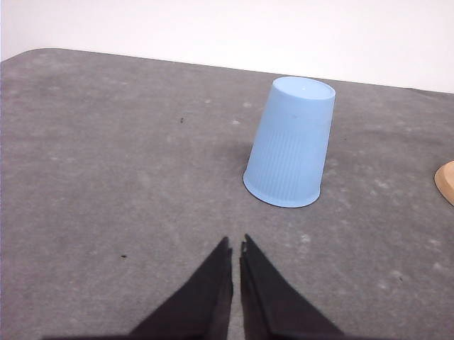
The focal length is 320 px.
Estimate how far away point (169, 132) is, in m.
0.421
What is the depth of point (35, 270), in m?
0.229
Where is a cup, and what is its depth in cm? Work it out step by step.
Pixel: (284, 170)
Opposite edges: (278, 205), (299, 77)
Span in pixels = sqrt((299 - 278)**2 + (205 - 77)**2) = 130 px
True span ~ 12.5 cm
Distance = focal length * true span / span in pixels = 320 * 12.5 / 130 = 30.8 cm
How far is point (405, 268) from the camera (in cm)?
27.2
